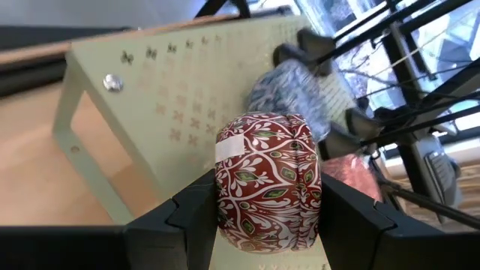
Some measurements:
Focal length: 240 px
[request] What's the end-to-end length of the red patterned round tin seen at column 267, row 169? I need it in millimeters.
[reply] 54
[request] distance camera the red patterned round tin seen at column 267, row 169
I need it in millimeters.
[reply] 85
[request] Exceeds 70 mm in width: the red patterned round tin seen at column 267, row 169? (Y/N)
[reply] N
